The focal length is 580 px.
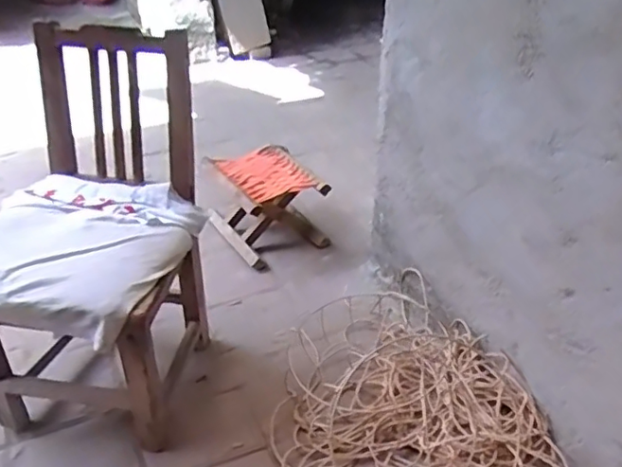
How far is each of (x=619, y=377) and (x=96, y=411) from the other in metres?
0.888

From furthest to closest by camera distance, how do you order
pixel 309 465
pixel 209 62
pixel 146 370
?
pixel 209 62 → pixel 309 465 → pixel 146 370

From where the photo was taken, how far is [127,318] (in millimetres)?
831

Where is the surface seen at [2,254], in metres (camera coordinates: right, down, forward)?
(-0.473, 0.035, 0.917)

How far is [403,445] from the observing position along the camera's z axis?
3.253 feet

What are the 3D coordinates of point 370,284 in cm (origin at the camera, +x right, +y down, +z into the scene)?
(14.6, 12.7, 141.2)

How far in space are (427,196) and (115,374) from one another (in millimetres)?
711

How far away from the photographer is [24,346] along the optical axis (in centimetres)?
121.9

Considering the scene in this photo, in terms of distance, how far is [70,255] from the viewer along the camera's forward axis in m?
0.917

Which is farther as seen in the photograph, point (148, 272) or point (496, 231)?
point (496, 231)

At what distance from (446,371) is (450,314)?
0.445 ft

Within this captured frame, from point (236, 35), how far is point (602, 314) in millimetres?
2365

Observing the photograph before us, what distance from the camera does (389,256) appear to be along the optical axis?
1.337 metres

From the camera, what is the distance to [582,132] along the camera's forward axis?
78.7cm

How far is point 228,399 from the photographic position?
1.103 m

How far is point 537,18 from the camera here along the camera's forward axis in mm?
822

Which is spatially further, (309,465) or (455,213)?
(455,213)

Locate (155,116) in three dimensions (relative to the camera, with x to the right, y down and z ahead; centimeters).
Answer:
(-62.9, -46.6, 246.1)

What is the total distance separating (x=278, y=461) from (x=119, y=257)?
0.430m

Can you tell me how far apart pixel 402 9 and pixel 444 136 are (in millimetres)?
252

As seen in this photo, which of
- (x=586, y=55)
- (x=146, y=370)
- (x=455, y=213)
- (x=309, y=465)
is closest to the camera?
(x=586, y=55)

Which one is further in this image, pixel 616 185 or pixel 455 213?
pixel 455 213

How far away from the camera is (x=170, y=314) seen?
122.0 cm
